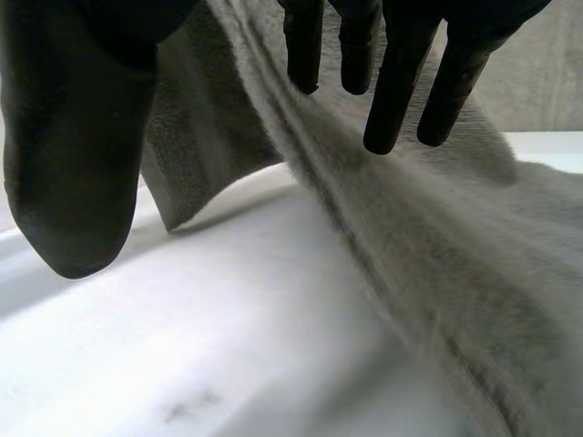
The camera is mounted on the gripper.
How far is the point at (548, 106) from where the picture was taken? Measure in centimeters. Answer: about 57.7 centimeters
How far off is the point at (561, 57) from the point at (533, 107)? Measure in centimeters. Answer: about 7.9 centimeters
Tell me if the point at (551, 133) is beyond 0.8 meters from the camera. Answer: no
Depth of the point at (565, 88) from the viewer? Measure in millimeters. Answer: about 556 millimeters
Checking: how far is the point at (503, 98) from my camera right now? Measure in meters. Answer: about 0.615 meters
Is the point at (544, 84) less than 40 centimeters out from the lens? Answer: no
